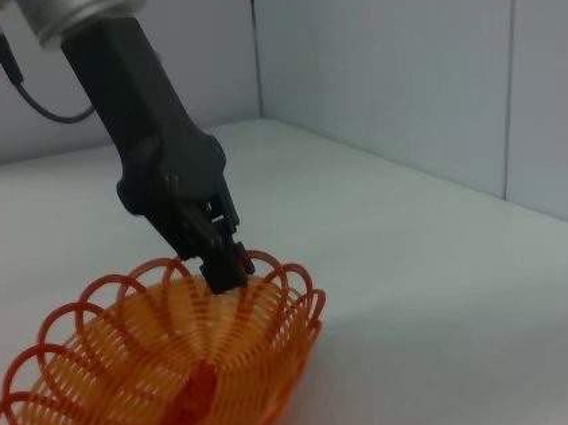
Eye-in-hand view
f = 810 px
Comparing pixel column 85, row 363 and pixel column 557, row 227, the smaller distance from the camera belongs to pixel column 85, row 363.
From the camera, pixel column 339, row 162 is more distant than pixel column 136, row 379 by 37.1 cm.
The estimated depth of the basket at column 156, row 406 from the camera is 38.2 cm.
